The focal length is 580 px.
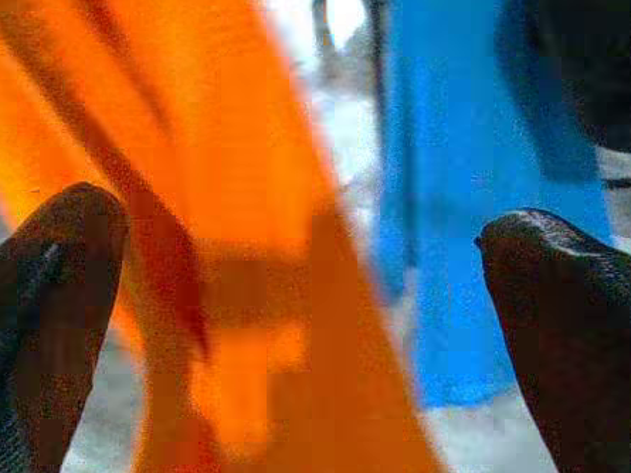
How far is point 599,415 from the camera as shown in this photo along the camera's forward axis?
7.4 centimetres

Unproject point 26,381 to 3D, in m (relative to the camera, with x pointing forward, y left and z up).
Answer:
(0.063, 0.032, -0.016)

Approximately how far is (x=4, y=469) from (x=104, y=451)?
33.24 inches

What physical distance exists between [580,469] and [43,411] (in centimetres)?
6.7

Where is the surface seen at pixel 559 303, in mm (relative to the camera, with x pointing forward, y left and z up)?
(84, -34, -9)

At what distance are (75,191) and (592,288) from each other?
0.077 meters

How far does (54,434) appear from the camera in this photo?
71 millimetres

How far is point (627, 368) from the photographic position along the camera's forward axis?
0.071 m

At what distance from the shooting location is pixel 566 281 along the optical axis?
0.083m

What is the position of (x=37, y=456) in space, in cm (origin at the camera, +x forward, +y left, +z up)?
(6.7, 3.3, -2.6)

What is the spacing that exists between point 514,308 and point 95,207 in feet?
0.224

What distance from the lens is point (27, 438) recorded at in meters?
0.064

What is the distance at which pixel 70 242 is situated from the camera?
0.073 meters

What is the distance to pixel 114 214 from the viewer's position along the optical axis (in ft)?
0.302

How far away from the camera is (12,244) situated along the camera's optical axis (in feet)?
0.243

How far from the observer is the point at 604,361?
0.074 m
